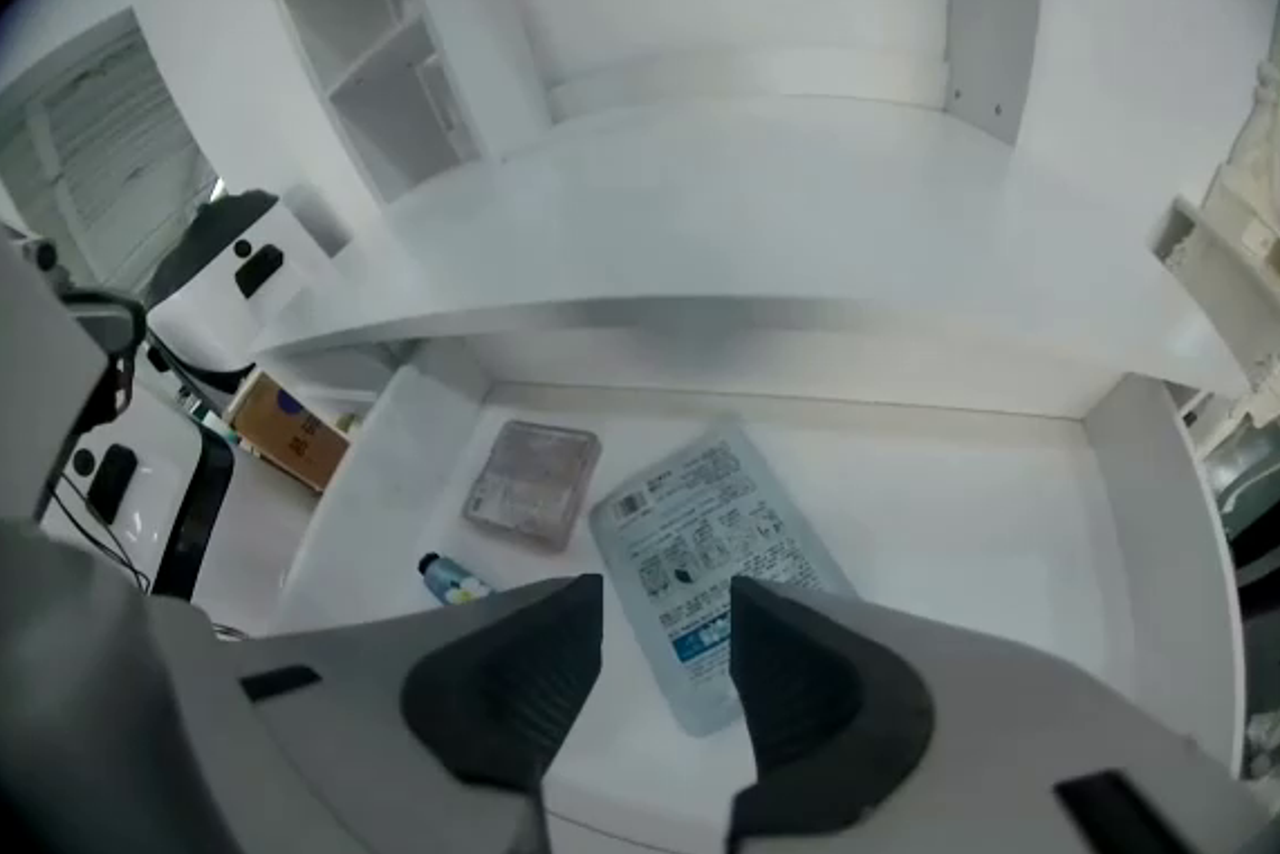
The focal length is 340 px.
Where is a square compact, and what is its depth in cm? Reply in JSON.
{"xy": [532, 485], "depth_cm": 22.6}
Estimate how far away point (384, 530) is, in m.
0.198
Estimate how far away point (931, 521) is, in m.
0.170
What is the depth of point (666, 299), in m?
0.124
